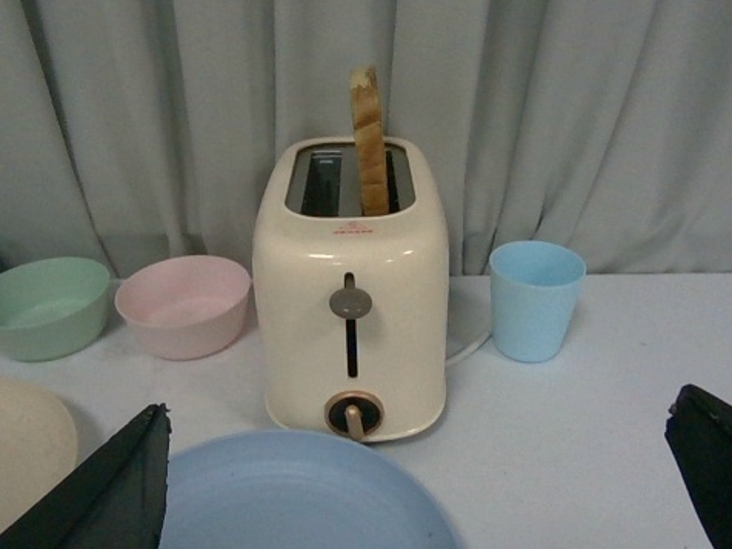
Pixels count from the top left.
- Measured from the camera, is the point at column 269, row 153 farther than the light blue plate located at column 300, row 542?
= Yes
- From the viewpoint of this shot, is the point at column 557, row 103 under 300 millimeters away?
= No
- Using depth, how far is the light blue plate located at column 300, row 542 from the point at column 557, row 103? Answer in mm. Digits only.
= 388
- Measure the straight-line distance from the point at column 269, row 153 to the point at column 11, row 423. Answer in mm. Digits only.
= 299
